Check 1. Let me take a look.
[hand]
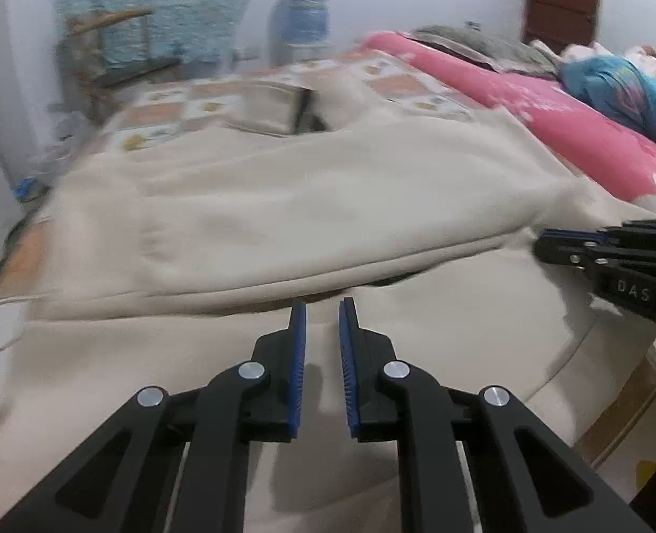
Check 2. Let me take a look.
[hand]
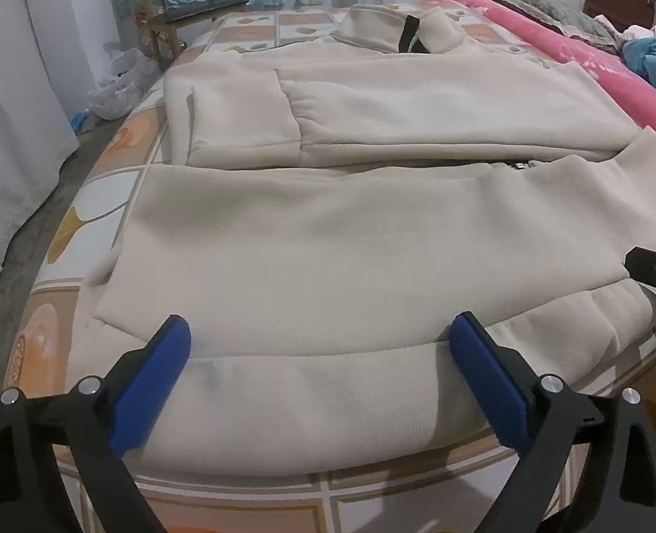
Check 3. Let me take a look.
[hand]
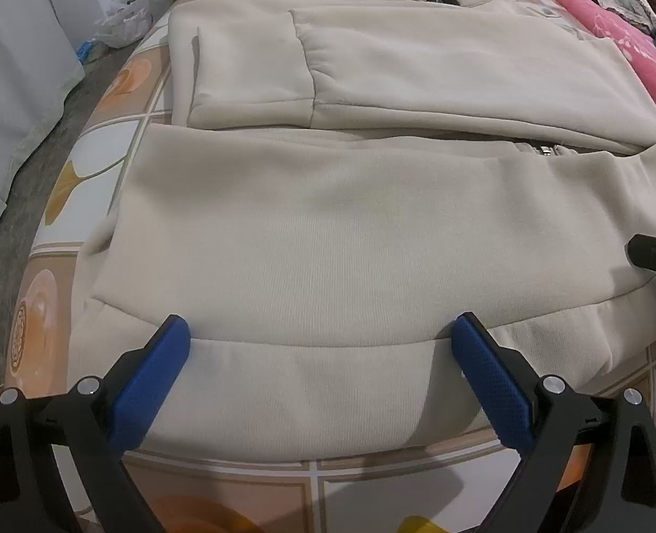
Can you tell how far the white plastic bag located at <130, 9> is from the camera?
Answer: In this image, the depth of the white plastic bag located at <130, 9> is roughly 0.941 m.
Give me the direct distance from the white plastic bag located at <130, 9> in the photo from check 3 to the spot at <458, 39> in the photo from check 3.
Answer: The 3D distance between the white plastic bag located at <130, 9> in the photo from check 3 and the spot at <458, 39> in the photo from check 3 comes to 1.587 m.
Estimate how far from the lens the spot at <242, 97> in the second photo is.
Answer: From where the picture was taken, the spot at <242, 97> in the second photo is about 0.204 m away.
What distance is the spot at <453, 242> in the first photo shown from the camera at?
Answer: Relative to the camera, the spot at <453, 242> in the first photo shown sits at a depth of 0.191 m.
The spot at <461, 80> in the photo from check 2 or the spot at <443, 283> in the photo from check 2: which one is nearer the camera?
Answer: Of the spot at <461, 80> in the photo from check 2 and the spot at <443, 283> in the photo from check 2, the camera is closer to the spot at <443, 283> in the photo from check 2.
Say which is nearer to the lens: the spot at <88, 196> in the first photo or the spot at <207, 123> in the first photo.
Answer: Looking at the spot at <88, 196> in the first photo and the spot at <207, 123> in the first photo, the camera sits closer to the spot at <88, 196> in the first photo.
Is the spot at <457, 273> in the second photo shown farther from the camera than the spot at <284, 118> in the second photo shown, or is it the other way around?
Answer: Measured from the camera, the farther of the spot at <457, 273> in the second photo shown and the spot at <284, 118> in the second photo shown is the spot at <284, 118> in the second photo shown.
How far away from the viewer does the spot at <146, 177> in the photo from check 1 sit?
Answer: The depth of the spot at <146, 177> in the photo from check 1 is 0.225 m.
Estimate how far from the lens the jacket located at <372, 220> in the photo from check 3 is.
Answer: The camera sees the jacket located at <372, 220> in the photo from check 3 at a depth of 0.139 m.
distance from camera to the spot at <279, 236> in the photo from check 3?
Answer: Along the camera's viewing axis, the spot at <279, 236> in the photo from check 3 is 0.135 m out.
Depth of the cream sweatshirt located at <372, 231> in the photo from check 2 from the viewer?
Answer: The camera sees the cream sweatshirt located at <372, 231> in the photo from check 2 at a depth of 0.153 m.
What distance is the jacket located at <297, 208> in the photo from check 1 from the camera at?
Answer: From where the picture was taken, the jacket located at <297, 208> in the photo from check 1 is about 0.209 m away.
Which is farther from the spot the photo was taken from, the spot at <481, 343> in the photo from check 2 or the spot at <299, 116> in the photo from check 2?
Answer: Of the spot at <481, 343> in the photo from check 2 and the spot at <299, 116> in the photo from check 2, the more distant from the viewpoint is the spot at <299, 116> in the photo from check 2.
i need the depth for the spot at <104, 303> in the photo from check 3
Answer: The camera is separated from the spot at <104, 303> in the photo from check 3 by 0.115 m.
